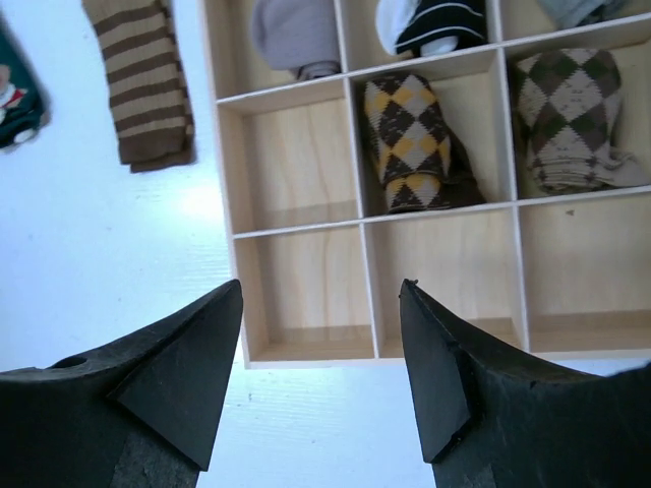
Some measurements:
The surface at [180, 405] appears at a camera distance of 3.6 inches.
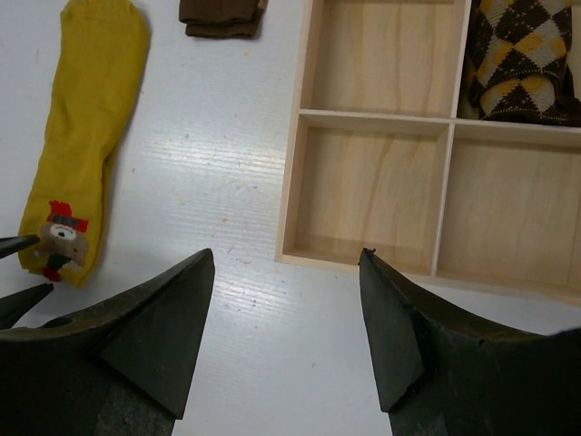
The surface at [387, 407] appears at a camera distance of 4.1 inches.
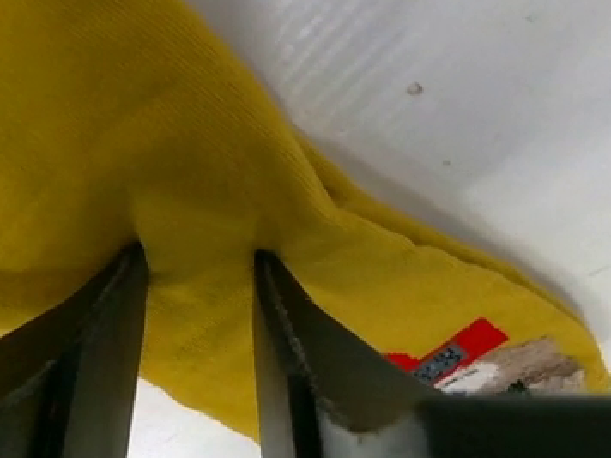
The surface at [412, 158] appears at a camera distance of 5.8 inches.
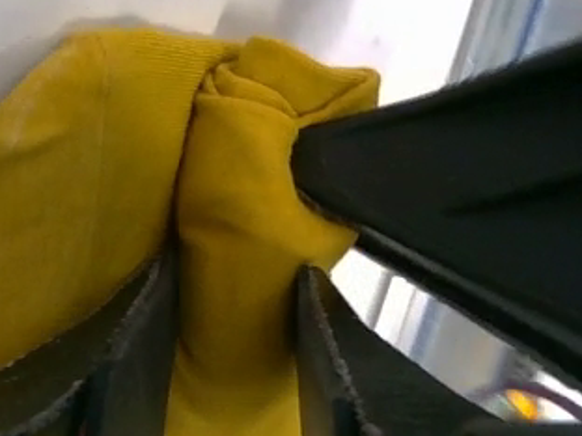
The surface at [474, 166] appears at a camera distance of 5.6 inches.
